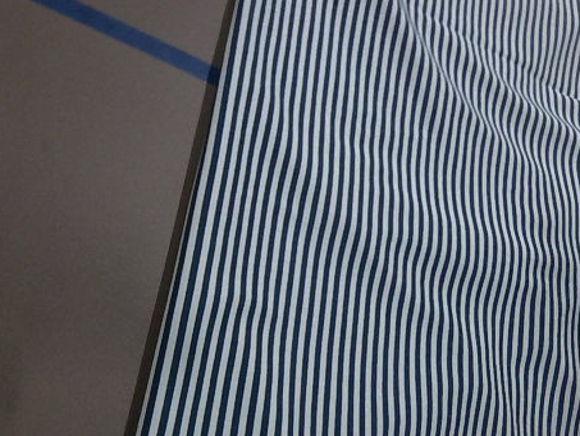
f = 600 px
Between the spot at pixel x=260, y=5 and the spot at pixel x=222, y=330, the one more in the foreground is the spot at pixel x=222, y=330.
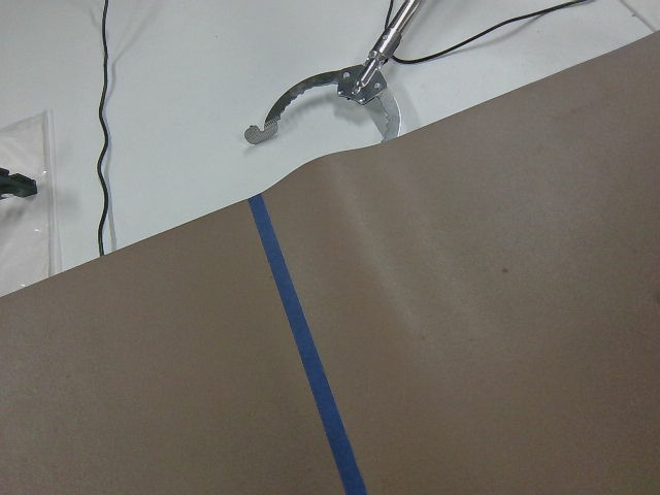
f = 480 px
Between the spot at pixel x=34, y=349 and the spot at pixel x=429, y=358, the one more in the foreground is the spot at pixel x=429, y=358.
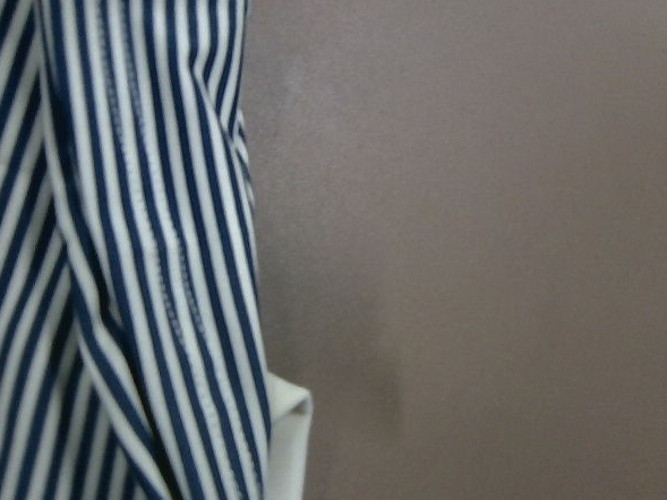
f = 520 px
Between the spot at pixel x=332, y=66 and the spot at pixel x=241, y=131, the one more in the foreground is the spot at pixel x=241, y=131.
